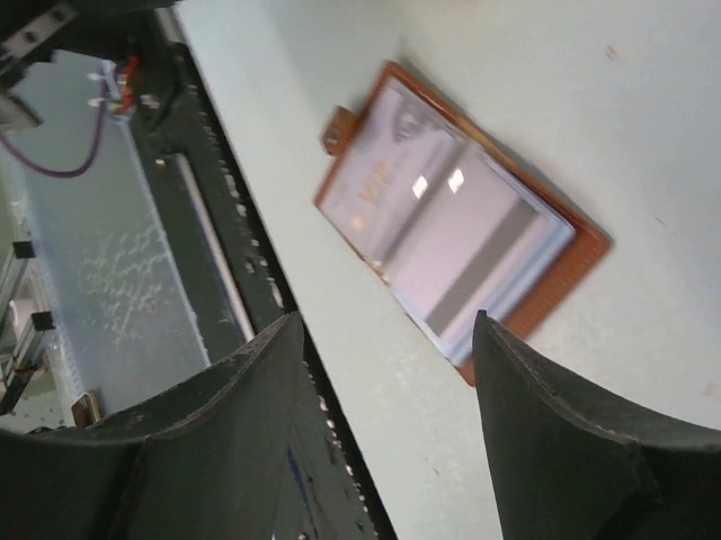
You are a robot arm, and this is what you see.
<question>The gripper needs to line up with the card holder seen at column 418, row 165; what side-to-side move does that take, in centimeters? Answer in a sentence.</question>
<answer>For the fingers to line up with the card holder seen at column 418, row 165, the hand should shift 1.6 centimeters right.</answer>
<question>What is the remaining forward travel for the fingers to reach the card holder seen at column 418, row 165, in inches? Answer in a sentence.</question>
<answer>The along-axis distance from the fingertips to the card holder seen at column 418, row 165 works out to 5.0 inches.</answer>
